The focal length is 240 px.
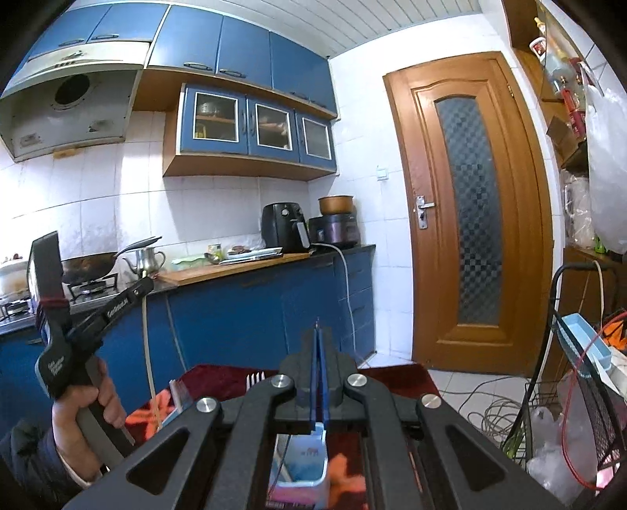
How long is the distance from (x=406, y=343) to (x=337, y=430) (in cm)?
159.5

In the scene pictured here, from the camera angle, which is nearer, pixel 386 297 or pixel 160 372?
pixel 160 372

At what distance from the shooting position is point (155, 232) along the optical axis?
1022 mm

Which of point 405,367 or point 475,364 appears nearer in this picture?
point 405,367

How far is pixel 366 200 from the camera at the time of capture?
1.493m

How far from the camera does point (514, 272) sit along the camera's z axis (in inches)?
36.53

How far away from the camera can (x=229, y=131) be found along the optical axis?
0.976m

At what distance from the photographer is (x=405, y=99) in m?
1.067

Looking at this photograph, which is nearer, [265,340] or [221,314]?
[221,314]

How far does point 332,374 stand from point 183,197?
1.336 meters

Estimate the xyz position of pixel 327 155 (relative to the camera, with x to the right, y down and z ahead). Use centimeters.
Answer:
(9.2, -79.8, 150.1)

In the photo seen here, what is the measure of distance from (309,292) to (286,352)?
30.2cm

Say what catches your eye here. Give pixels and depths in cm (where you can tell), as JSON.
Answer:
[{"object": "dark red patterned cloth", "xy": [395, 383], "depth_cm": 41.4}, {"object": "chopstick", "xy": [146, 349]}, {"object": "light blue utensil box", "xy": [306, 463], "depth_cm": 22.1}, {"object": "wooden door", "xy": [470, 220], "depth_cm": 104.1}, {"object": "wire rack", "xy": [602, 413]}]

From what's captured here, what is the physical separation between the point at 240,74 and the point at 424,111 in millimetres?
1015

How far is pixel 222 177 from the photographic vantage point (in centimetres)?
128.0

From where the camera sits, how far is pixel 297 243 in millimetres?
1282

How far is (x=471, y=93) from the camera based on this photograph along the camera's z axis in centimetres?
82.4

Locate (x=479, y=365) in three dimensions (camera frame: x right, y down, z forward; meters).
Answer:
(0.961, 0.540, 1.085)
